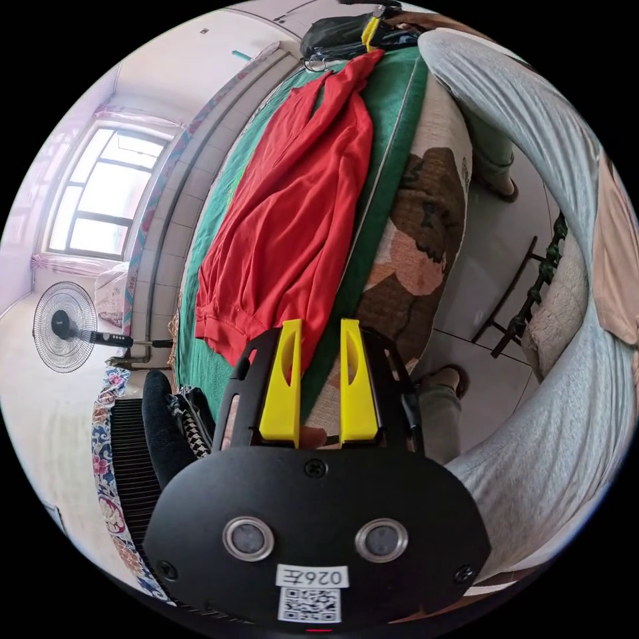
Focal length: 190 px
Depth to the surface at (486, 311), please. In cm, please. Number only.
41.5
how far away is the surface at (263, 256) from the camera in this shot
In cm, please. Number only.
23.0
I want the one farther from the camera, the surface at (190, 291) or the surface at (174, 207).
surface at (174, 207)
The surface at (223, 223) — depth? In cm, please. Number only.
42.7
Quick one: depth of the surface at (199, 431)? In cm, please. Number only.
37.8
